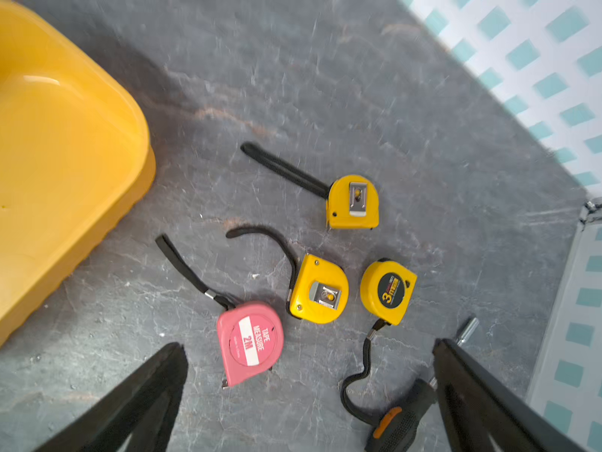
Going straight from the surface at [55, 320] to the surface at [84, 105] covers 18.4 centimeters.
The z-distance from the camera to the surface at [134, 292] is 23.9 centimeters.
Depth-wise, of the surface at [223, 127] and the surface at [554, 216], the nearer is the surface at [223, 127].
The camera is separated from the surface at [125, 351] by 23.2 centimeters.
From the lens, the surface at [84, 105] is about 24.4 centimeters away.
